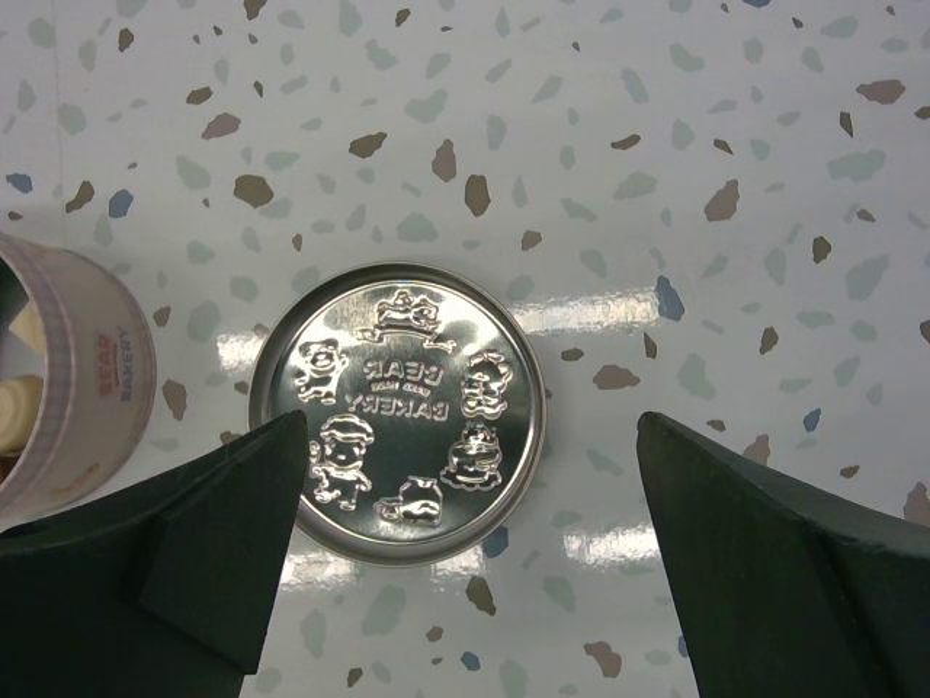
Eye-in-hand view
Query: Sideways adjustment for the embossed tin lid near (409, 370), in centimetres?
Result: 3.1 left
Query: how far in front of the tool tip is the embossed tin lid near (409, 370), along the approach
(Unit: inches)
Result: 3.4
